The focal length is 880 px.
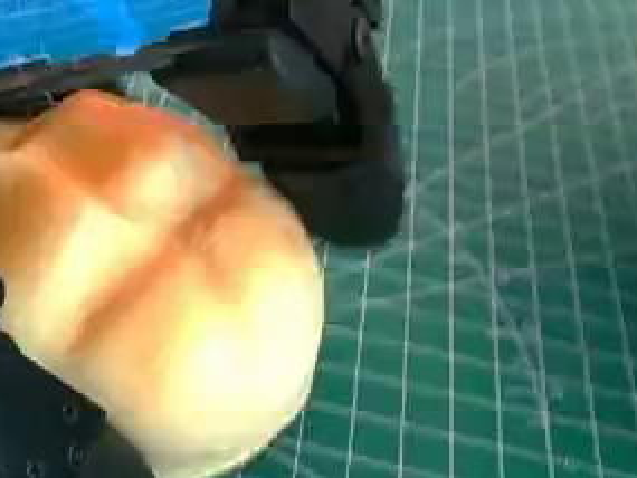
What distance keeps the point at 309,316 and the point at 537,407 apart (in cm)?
6.6

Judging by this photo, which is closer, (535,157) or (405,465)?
(405,465)

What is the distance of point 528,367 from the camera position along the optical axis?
7.55 inches

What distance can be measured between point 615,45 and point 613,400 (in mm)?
143

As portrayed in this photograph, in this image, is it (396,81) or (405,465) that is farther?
(396,81)

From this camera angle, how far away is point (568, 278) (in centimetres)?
21.3

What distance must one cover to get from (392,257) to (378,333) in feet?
0.07

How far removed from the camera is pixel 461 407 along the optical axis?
0.18m

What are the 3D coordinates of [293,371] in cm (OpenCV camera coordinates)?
(-0.4, 2.1, 13.9)

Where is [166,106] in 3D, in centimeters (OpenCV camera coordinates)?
(-4.0, -3.5, 22.5)

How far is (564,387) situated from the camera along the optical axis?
19.0cm

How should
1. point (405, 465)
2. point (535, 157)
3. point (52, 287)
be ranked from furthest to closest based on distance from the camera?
point (535, 157) → point (405, 465) → point (52, 287)

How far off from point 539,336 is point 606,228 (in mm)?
44

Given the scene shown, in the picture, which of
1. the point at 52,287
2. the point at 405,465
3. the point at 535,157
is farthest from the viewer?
the point at 535,157

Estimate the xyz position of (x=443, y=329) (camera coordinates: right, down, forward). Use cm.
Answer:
(2.6, 1.9, 19.4)

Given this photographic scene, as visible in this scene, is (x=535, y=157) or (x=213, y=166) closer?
(x=213, y=166)

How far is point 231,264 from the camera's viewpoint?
0.13 m

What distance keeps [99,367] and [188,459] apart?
0.81 inches

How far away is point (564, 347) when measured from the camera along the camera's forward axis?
0.649 feet

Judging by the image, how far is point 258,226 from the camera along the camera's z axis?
0.14m

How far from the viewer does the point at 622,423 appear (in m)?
0.19

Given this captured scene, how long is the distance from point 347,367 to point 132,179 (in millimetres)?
70

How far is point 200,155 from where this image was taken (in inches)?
5.44
